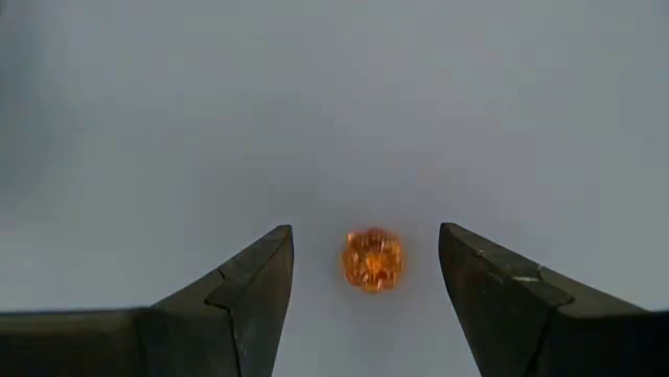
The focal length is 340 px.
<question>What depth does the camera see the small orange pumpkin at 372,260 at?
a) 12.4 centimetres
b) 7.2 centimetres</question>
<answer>a)</answer>
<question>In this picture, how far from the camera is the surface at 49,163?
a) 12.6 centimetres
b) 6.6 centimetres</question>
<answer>a)</answer>
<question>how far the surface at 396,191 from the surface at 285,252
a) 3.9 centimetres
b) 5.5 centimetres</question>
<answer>b)</answer>
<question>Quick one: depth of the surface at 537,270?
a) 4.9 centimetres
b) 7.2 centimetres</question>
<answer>b)</answer>
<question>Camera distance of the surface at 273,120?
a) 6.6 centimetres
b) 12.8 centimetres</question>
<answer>b)</answer>
